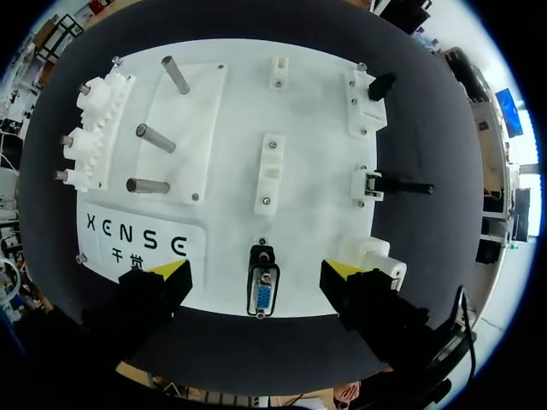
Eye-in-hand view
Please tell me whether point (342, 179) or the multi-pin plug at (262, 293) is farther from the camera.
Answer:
Point (342, 179)
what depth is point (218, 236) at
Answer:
Approximately 129 mm
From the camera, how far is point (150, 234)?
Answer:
Approximately 122 mm
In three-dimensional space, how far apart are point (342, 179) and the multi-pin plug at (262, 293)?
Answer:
Approximately 103 mm
